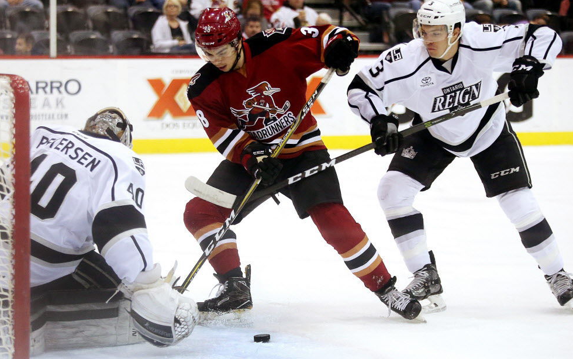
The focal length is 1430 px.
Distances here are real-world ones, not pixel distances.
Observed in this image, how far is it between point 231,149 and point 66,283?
909 mm

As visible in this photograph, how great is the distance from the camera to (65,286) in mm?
4372

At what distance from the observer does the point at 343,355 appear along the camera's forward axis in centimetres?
418

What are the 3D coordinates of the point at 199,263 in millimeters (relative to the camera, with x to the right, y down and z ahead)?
(-298, 288, 4860)

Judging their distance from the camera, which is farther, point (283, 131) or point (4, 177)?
point (283, 131)

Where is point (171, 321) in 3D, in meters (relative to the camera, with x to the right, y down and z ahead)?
(-0.31, 0.38, 3.82)

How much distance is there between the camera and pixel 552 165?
11.1 metres

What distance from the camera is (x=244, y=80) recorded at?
4.92 meters

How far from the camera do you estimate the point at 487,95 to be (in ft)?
17.5

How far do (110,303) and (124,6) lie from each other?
887 centimetres

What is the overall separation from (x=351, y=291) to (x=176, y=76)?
6623 millimetres

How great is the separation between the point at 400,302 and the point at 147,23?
822 centimetres

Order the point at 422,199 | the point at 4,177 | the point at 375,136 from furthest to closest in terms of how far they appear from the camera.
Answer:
the point at 422,199, the point at 375,136, the point at 4,177

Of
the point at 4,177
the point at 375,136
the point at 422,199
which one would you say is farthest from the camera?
the point at 422,199

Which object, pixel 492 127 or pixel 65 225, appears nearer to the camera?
pixel 65 225

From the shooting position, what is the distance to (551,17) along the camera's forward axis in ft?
45.6

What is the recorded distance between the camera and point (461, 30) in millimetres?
5018

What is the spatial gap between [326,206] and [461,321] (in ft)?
1.99

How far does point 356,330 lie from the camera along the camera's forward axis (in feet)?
15.3

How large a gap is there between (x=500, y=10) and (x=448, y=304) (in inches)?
358

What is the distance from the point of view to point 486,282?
19.1 feet

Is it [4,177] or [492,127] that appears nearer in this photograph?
[4,177]

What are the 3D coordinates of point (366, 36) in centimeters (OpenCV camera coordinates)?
(80, -143, 1422)
